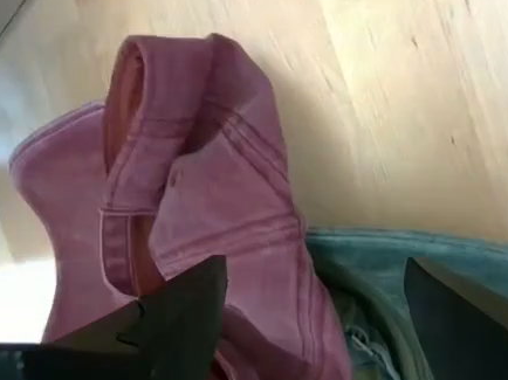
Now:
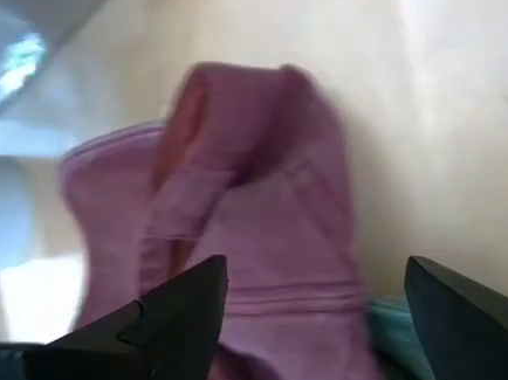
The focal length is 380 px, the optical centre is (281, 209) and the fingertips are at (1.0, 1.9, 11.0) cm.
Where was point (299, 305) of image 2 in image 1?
[247, 243]
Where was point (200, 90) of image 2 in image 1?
[134, 63]
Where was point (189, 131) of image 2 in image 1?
[129, 105]
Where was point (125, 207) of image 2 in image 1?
[83, 192]
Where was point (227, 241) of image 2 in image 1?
[181, 202]
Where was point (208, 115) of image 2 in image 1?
[145, 85]
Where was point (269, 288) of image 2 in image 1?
[220, 234]
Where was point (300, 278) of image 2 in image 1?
[245, 219]
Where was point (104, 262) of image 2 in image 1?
[72, 251]
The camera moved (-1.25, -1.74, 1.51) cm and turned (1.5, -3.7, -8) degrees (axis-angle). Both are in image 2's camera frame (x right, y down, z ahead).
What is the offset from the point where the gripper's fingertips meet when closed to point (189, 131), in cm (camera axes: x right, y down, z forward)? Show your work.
In image 1: (129, 105)
Lens distortion: small
Corrected for the turn = (129, 105) rotated by (-1.5, 3.7, 8) degrees = (172, 100)
Shift in y = 100 - 131 = -31 px
Pixels from centre = 100 - 209 = -109 px
Depth = (focal length · move down - pixels from centre · move ahead) / shift = (380 · (-1.74) - (-109) · 1.51) / (-31) = (-661.2 - (-164.59)) / (-31) = -496.61 / (-31) = 16.0 cm
Right of the camera = (x - centre x) · depth / focal length = (189 - 281) · 16.0 / 380 = -3.9 cm
Down from the camera = (y - centre y) · depth / focal length = (131 - 209) · 16.0 / 380 = -3.3 cm
Offset = (right, down, depth) - fingertips = (-3.9, -3.3, 16.0) - (1.0, 1.9, 11.0) = (-4.9, -5.2, 5.0) cm
Between the fingers? no
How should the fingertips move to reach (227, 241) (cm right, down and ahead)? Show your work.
In image 1: (181, 202)
Lens distortion: small
Corrected for the turn = (181, 202) rotated by (-1.5, 3.7, 8) degrees = (208, 200)
Shift in y = 200 - 241 = -41 px
Pixels from centre = 200 - 209 = -9 px
Depth = (focal length · move down - pixels from centre · move ahead) / shift = (380 · (-1.74) - (-9) · 1.51) / (-41) = (-661.2 - (-13.59)) / (-41) = -647.61 / (-41) = 15.8 cm
Right of the camera = (x - centre x) · depth / focal length = (227 - 281) · 15.8 / 380 = -2.2 cm
Down from the camera = (y - centre y) · depth / focal length = (241 - 209) · 15.8 / 380 = 1.3 cm
Offset = (right, down, depth) - fingertips = (-2.2, 1.3, 15.8) - (1.0, 1.9, 11.0) = (-3.2, -0.6, 4.8) cm
Between the fingers? no
